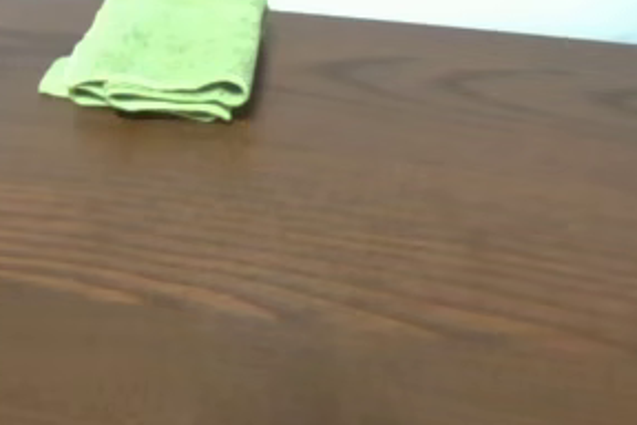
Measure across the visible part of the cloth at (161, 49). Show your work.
Physical size ≈ 12.0 cm
Edge pixels: (81, 40), (255, 61)
Size in pixels = sqrt((255 - 81)^2 + (61 - 40)^2) = 175 px
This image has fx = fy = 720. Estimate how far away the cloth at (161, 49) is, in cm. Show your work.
Distance from the camera = focal length * physical size / size in pixels = 720 * 12.0 / 175 = 49.4 cm
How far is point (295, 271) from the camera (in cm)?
35.3
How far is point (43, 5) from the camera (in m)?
0.58
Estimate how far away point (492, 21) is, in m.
0.59
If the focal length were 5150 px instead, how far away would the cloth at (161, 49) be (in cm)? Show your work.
Distance from the camera = focal length * physical size / size in pixels = 5150 * 12.0 / 175 = 353.1 cm
